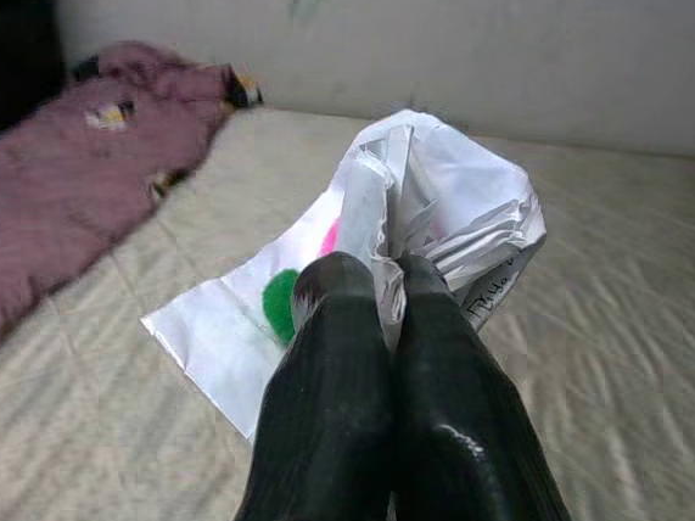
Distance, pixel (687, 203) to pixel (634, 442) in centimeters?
64.7

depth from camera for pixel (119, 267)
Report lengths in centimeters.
71.1

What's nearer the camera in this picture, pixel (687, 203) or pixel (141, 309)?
pixel (141, 309)

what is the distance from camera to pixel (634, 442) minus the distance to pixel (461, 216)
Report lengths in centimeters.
42.4

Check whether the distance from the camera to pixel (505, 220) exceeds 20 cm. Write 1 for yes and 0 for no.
0

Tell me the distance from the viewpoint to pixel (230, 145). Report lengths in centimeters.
106.7

